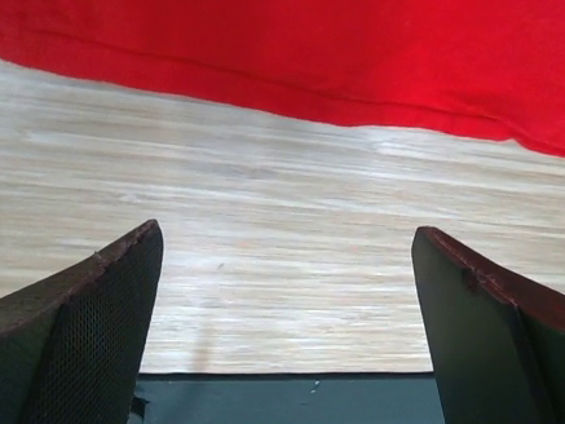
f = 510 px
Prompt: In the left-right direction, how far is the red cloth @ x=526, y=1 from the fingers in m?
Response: 0.085 meters right

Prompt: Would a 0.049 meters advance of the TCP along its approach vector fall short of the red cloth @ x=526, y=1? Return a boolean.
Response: true

